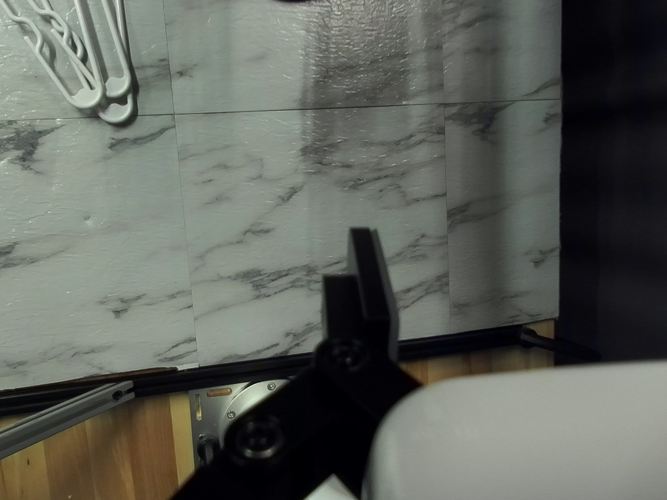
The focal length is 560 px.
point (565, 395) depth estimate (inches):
3.0
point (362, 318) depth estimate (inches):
4.4
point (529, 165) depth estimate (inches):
27.9
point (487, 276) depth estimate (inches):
27.9
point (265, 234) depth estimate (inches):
24.5
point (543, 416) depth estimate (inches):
2.8
